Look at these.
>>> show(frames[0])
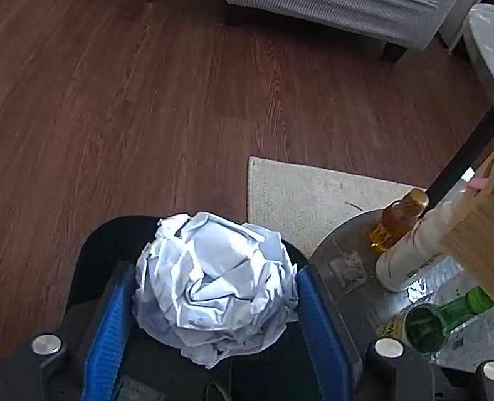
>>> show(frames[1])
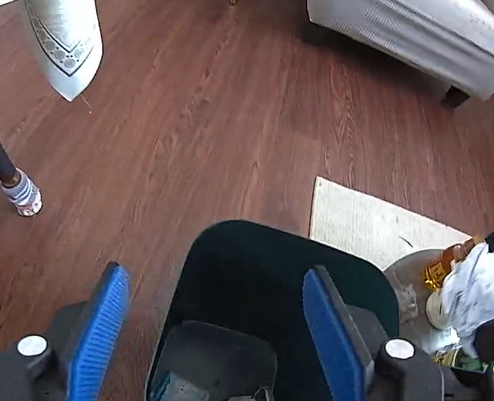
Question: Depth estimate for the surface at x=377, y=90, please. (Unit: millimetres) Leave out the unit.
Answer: 1087

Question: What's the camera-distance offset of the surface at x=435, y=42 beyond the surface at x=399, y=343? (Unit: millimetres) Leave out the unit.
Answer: 862

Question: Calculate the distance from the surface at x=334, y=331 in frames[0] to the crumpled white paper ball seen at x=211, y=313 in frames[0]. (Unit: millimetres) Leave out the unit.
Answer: 33

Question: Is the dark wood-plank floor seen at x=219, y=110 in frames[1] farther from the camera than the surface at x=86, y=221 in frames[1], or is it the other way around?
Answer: dark wood-plank floor seen at x=219, y=110 in frames[1]

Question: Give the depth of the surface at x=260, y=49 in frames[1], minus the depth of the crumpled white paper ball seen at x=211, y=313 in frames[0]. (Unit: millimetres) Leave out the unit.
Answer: 923

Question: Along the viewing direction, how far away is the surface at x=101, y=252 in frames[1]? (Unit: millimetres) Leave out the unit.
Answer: 591

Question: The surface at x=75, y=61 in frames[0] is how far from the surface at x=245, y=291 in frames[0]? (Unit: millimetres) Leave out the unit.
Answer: 935

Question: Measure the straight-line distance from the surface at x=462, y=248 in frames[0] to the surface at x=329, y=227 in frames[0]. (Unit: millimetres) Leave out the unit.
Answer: 439

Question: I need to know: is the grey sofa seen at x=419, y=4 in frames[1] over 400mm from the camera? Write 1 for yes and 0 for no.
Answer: 1

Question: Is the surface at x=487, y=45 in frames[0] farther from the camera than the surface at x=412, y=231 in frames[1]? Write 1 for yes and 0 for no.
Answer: 0

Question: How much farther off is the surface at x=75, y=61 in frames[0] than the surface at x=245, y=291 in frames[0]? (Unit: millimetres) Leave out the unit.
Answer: 745

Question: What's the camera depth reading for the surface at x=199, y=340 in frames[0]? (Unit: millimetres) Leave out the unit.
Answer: 103

